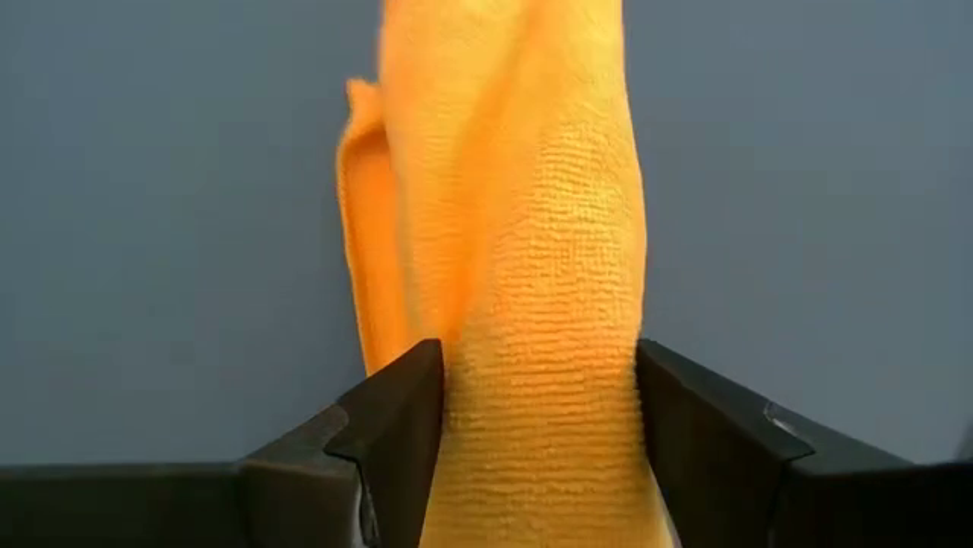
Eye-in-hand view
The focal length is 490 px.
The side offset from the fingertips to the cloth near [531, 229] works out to 0.2 cm to the left.
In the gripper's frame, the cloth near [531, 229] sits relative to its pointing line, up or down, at 3.0 cm up.
